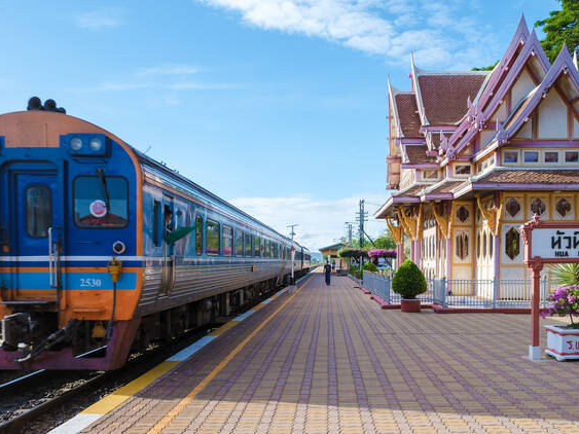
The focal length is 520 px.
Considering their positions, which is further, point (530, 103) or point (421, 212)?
point (421, 212)

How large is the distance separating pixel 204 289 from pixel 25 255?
4.11 meters

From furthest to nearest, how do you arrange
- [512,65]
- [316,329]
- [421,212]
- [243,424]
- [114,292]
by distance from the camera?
[421,212] → [512,65] → [316,329] → [114,292] → [243,424]

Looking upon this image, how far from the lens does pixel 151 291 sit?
23.8 feet

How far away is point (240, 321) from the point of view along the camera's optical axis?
1315cm

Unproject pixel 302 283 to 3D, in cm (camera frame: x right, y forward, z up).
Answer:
(98, 3727, -475)

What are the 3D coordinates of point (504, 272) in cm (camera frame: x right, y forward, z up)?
(723, 1705, -185)

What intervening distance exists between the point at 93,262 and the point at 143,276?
25.3 inches

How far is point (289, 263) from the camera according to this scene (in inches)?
1316

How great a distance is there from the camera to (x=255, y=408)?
5676 mm

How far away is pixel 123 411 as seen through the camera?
5.68 metres

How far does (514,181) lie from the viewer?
1594 cm

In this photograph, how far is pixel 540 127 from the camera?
17.3 metres

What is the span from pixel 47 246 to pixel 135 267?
1177 mm

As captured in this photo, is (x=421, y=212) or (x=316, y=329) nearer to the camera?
(x=316, y=329)

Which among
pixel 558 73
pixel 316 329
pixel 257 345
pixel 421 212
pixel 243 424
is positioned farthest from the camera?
pixel 421 212

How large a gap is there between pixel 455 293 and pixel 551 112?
7133 mm

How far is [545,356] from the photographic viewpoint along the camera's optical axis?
27.2 feet

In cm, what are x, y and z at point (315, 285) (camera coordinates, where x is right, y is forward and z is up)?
(166, 3318, -437)

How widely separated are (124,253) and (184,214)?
232 cm

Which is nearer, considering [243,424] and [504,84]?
[243,424]

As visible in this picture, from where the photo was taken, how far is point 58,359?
21.9 ft

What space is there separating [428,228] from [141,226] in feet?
62.2
